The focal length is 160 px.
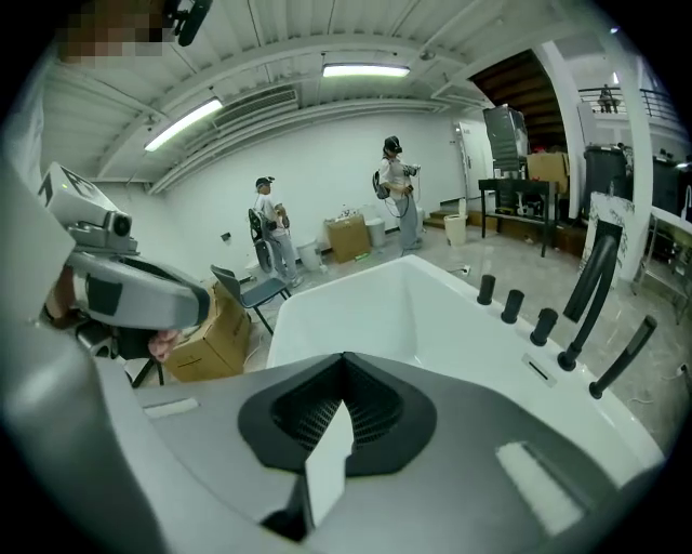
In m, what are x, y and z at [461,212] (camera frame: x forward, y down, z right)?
(1.893, -0.819, 1.599)

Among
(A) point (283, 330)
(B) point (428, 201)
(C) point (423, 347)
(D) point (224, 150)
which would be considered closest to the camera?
(A) point (283, 330)

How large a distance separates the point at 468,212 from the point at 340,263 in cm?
259.9

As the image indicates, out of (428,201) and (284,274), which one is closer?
(284,274)

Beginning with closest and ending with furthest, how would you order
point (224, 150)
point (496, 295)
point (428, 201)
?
1. point (496, 295)
2. point (224, 150)
3. point (428, 201)

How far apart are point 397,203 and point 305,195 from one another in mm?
1740

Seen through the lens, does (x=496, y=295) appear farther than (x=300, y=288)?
No

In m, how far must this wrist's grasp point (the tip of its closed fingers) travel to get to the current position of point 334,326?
0.73

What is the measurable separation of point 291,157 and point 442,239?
3004mm

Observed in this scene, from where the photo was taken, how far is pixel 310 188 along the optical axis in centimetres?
284.7

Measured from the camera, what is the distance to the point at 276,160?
2536 millimetres

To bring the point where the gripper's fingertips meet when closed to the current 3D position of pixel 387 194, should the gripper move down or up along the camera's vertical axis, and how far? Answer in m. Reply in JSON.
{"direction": "up", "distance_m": 1.126}

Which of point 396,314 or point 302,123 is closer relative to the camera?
point 396,314

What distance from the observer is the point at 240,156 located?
7.732ft

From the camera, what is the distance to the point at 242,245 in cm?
295.7

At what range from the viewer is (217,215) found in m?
2.65

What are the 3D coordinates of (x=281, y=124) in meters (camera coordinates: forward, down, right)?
(2.038, -2.407, -1.021)

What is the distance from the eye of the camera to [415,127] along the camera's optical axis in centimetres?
267.3

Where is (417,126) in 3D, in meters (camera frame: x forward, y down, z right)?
(2.669, -3.176, 1.597)

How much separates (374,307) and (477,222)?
9.653 feet

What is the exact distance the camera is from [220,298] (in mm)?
1251

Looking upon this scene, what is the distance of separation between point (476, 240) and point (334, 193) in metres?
2.55

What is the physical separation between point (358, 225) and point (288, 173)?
66.15 inches

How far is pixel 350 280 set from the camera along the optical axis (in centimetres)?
80.3

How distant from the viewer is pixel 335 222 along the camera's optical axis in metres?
2.40

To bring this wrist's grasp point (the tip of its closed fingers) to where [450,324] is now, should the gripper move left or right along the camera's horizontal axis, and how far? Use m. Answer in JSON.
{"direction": "right", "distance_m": 0.402}

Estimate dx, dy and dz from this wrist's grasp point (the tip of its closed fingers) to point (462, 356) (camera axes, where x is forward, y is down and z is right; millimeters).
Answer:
(369, 249, 430)
